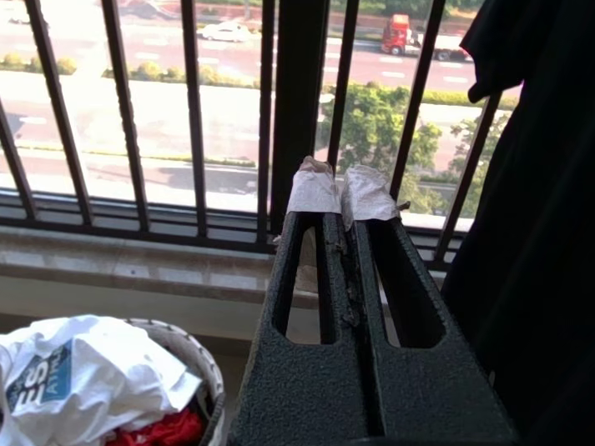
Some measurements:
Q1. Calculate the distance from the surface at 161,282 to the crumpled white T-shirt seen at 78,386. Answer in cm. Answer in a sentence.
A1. Measured in 3D, the distance from the surface at 161,282 to the crumpled white T-shirt seen at 78,386 is 35.9 centimetres.

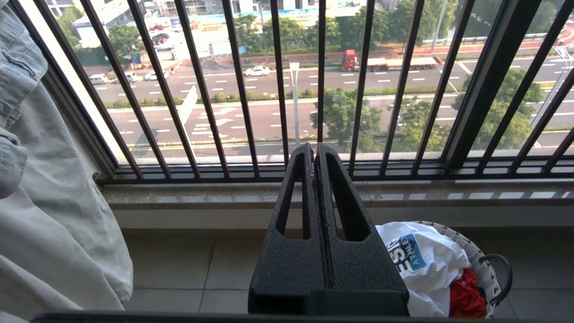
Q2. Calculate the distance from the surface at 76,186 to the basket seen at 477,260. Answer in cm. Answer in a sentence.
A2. Measured in 3D, the distance from the surface at 76,186 to the basket seen at 477,260 is 109.7 centimetres.

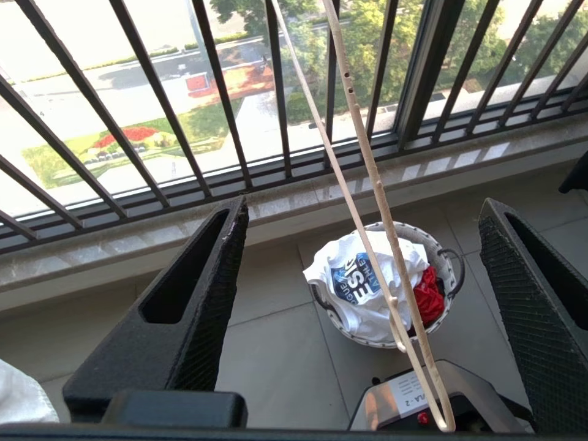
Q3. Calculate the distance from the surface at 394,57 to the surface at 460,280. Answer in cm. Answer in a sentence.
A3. Measured in 3D, the distance from the surface at 394,57 to the surface at 460,280 is 59.8 centimetres.

